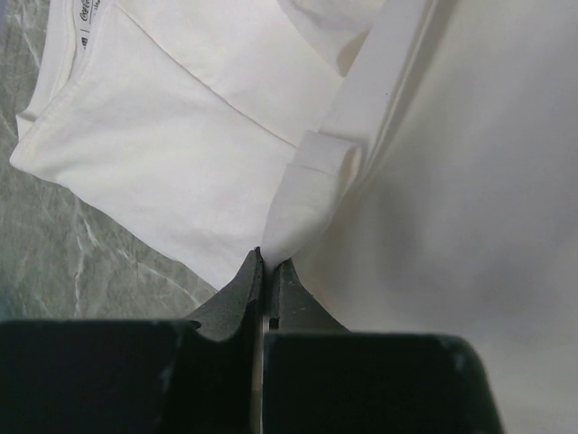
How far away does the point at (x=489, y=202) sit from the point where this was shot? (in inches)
It's roughly 5.8 inches from the lens.
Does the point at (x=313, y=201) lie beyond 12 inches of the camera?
no
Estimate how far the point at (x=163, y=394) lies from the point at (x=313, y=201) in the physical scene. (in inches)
Estimated: 4.2 inches.
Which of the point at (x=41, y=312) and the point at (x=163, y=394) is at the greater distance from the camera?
The point at (x=41, y=312) is the more distant one.
